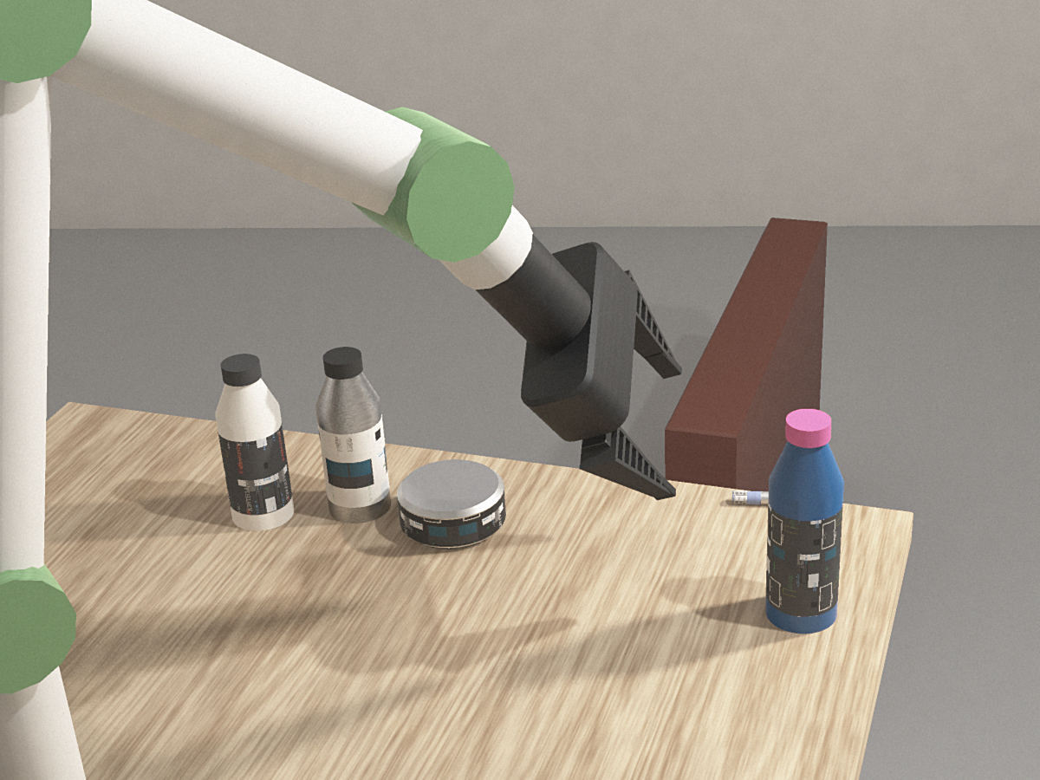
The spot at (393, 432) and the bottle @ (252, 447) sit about 6.7 feet from each other.
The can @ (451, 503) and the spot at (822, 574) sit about 1.0 feet from each other.
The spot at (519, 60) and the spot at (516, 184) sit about 1.1 feet from each other.
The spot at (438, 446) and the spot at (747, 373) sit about 3.3 feet from each other.
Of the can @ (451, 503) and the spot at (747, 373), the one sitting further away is the spot at (747, 373).
